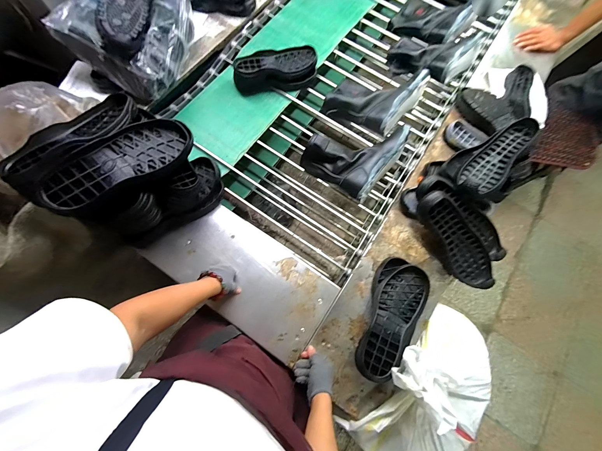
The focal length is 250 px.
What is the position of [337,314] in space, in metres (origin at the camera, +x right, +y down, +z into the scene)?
(0.100, 0.242, 0.689)

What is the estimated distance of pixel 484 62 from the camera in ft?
3.376

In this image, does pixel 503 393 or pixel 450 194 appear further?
pixel 503 393

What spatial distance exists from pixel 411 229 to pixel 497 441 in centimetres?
140.2

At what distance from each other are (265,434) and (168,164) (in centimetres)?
55.3

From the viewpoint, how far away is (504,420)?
135.1cm

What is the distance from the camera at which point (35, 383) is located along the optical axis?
17.6cm

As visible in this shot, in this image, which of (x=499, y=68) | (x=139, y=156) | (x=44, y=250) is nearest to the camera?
(x=139, y=156)

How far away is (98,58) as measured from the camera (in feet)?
2.578

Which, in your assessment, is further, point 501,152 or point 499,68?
point 499,68

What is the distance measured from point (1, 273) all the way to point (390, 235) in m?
0.972

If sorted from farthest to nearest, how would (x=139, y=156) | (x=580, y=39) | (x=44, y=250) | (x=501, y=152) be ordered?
1. (x=580, y=39)
2. (x=501, y=152)
3. (x=44, y=250)
4. (x=139, y=156)

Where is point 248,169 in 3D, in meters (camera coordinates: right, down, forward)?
(-0.242, -0.259, 1.183)

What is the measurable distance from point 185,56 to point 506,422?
7.366ft

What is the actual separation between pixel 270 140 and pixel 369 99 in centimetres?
52.8

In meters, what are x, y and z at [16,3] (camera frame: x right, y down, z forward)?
(-1.162, -0.908, 1.040)

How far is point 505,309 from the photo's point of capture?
152.4 centimetres

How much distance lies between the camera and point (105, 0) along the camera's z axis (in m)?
0.725

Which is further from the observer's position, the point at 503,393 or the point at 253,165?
the point at 503,393

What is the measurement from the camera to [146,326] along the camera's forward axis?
1.224 feet

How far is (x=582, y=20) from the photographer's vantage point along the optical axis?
1.002 m

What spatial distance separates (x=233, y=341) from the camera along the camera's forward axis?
54.3 cm

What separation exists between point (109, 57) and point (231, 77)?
385 millimetres
